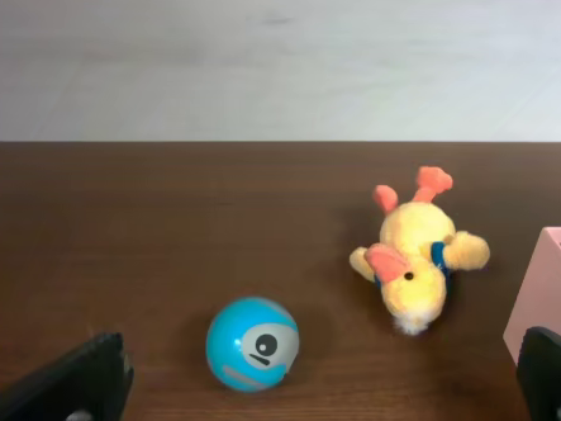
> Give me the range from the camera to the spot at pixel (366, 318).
0.321 m
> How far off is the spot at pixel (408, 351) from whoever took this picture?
0.292 m
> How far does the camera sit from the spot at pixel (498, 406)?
0.251 m
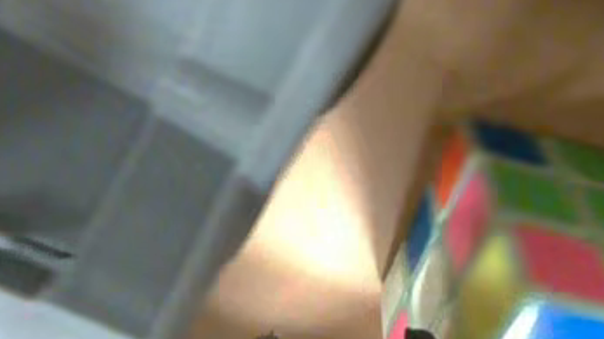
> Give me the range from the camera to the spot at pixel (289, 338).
0.171 m
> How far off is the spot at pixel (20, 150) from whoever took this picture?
0.055 m
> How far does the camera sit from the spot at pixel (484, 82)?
0.121 m
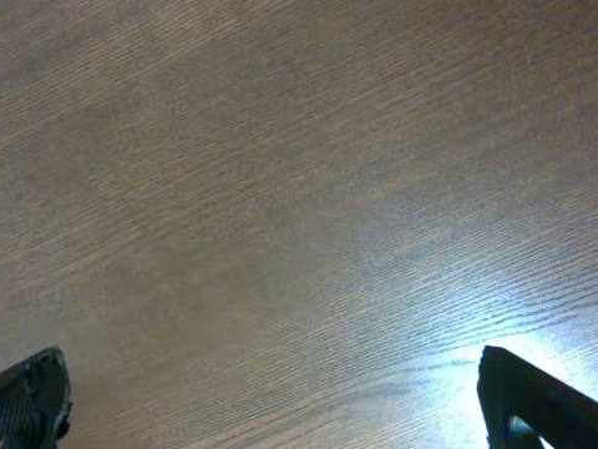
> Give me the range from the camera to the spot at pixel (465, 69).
0.275 m
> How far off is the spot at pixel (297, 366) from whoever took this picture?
0.282 m
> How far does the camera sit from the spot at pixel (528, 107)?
0.280 m
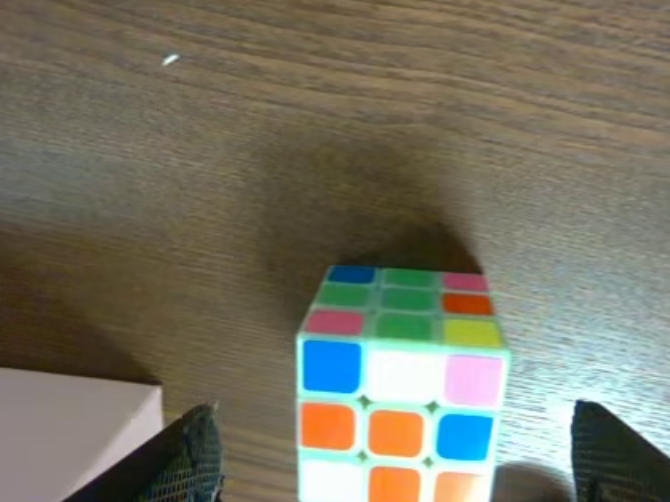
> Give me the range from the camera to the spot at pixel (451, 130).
0.168 m
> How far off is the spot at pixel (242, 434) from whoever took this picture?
0.221 m
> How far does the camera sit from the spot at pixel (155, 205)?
0.194 m
